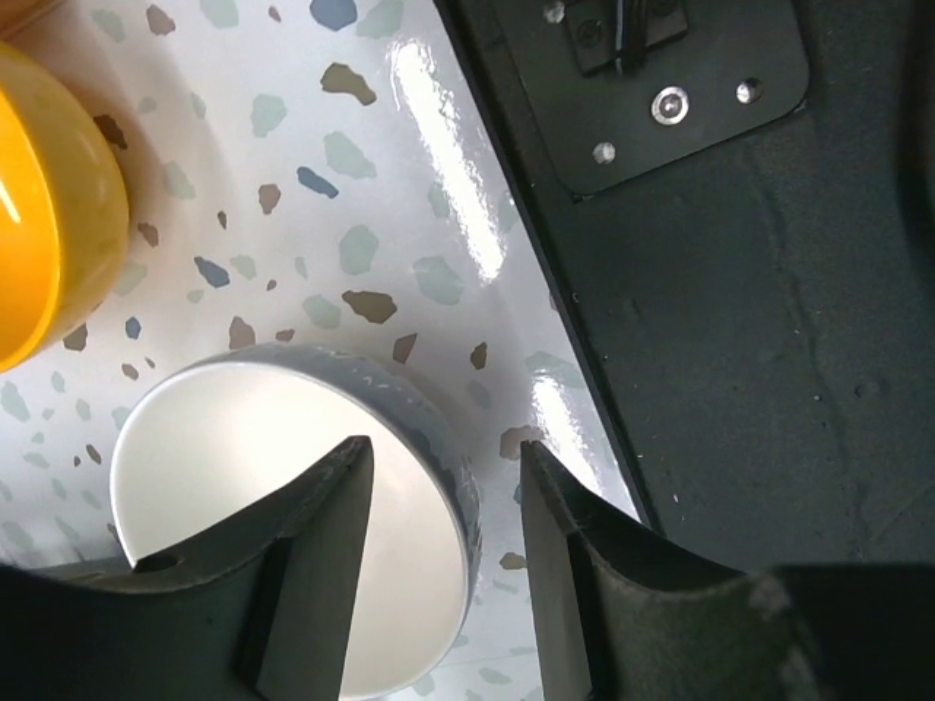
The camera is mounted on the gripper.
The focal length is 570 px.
- the yellow bowl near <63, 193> lateral side relative to the gripper: Left
- remaining gripper advance to the yellow bowl: 59mm
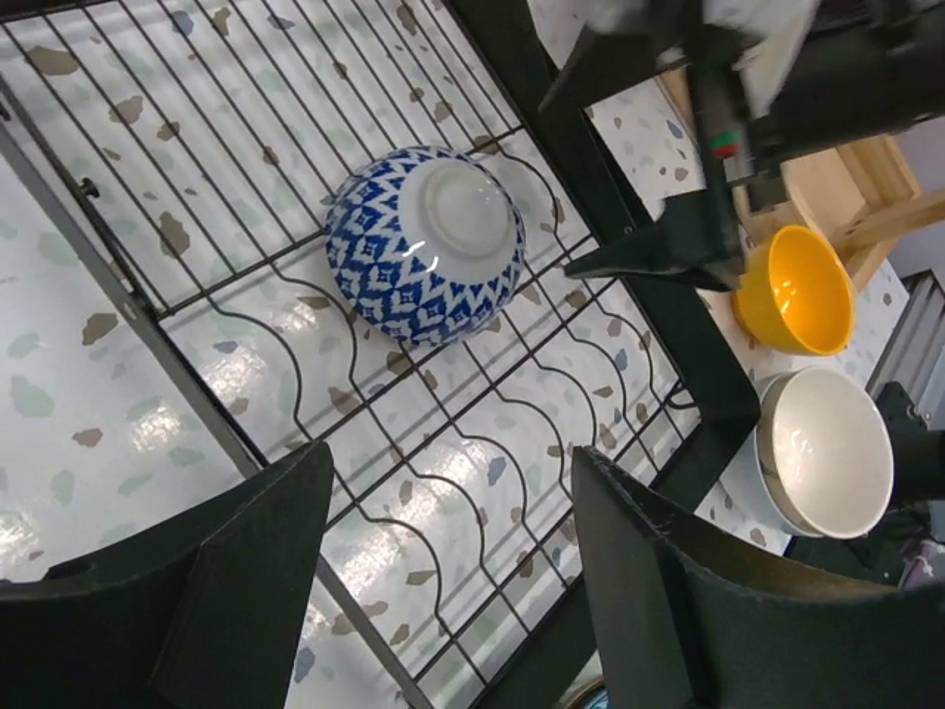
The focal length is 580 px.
- the patterned bowl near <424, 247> lateral side relative to the gripper: Left
- remaining gripper advance to the patterned bowl: 148mm
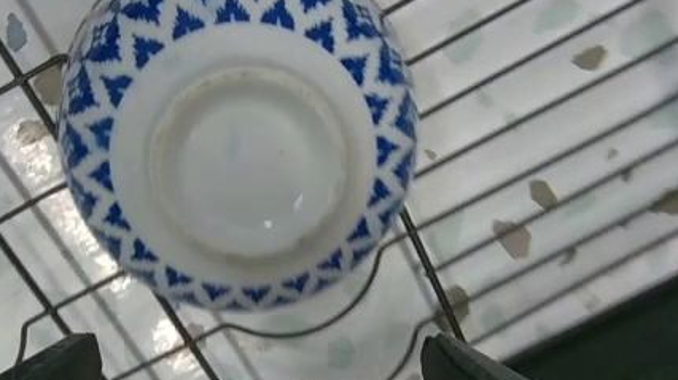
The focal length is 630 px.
- remaining gripper advance to the patterned bowl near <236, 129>: 42mm
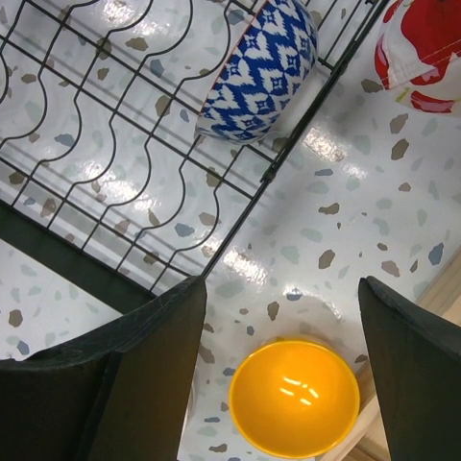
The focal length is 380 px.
- remaining gripper advance to the yellow bowl near <294, 393>: 32mm
